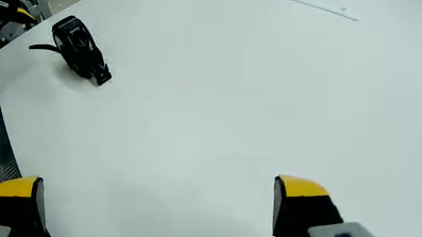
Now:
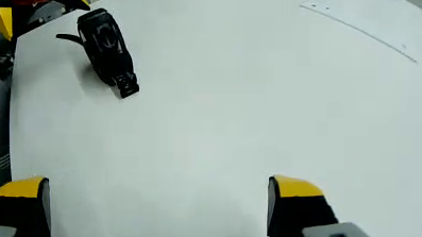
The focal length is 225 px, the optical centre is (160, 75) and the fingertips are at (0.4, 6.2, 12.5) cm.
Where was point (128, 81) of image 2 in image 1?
[101, 71]
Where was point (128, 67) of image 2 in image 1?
[99, 60]
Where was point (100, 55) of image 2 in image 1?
[76, 54]
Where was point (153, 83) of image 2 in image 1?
[126, 74]
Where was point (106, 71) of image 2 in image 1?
[82, 66]
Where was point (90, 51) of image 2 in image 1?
[67, 52]
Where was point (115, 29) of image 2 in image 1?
[85, 31]
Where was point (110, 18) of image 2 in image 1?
[79, 22]
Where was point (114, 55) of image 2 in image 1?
[87, 52]
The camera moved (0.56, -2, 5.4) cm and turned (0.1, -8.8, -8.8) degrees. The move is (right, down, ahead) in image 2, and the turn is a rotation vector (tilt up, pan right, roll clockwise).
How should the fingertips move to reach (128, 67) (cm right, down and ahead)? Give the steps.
Match in image 1: (99, 60)
Lens distortion: small
Corrected for the turn = (99, 60) rotated by (-0.1, 8.8, 8.8) degrees = (138, 55)
Shift in y = 55 - 67 = -12 px
Pixels from centre = 55 - 75 = -20 px
Depth = (focal length * move down - pixels from centre * move ahead) / shift = (225 * (-2) - (-20) * 5.4) / (-12) = (-450 - (-108)) / (-12) = -342 / (-12) = 28.5 cm
Right of the camera = (x - centre x) * depth / focal length = (128 - 160) * 28.5 / 225 = -4.1 cm
Down from the camera = (y - centre y) * depth / focal length = (67 - 75) * 28.5 / 225 = -1.0 cm
From the fingertips = (right, down, depth) - fingertips = (-4.1, -1.0, 28.5) - (0.4, 6.2, 12.5) = (-4.5, -7.2, 16.0) cm
Between the fingers? no
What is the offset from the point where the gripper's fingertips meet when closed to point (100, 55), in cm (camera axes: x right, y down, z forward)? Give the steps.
Match in image 1: (76, 54)
Lens distortion: too large to triangulate
Estimated depth ≈ 26.6 cm
Right of the camera ≈ -7.3 cm
Down from the camera ≈ -2.3 cm
From the fingertips = (right, down, depth) - fingertips = (-7.3, -2.3, 26.6) - (0.4, 6.2, 12.5) = (-7.7, -8.5, 14.1) cm
Between the fingers? no
